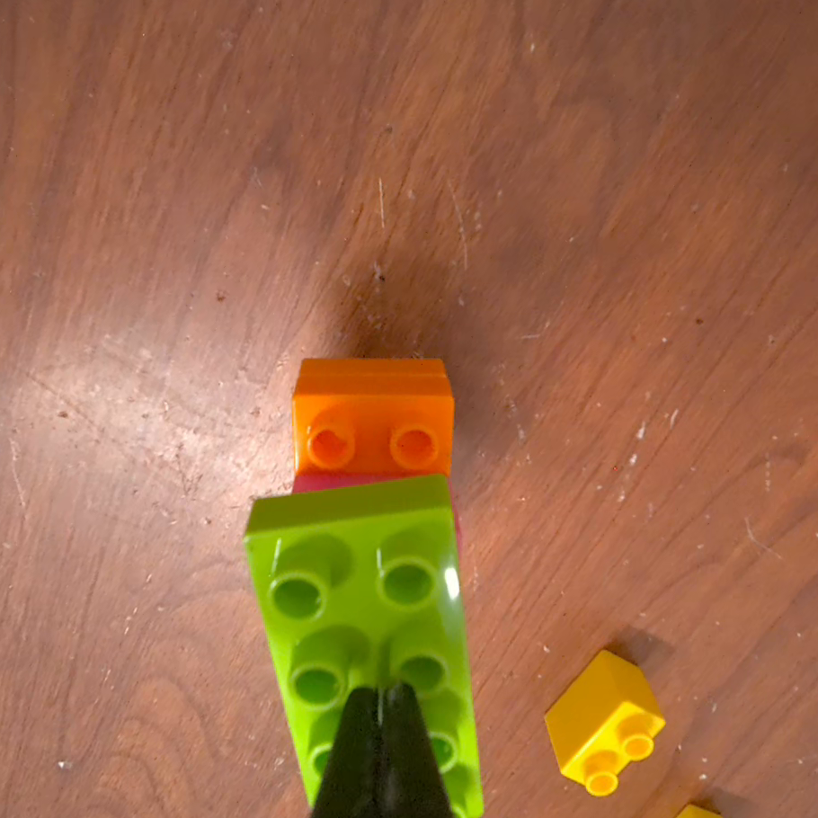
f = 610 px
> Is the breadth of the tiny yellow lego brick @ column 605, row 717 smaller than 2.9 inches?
Yep
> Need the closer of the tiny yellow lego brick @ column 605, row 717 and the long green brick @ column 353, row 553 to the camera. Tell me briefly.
The long green brick, I think.
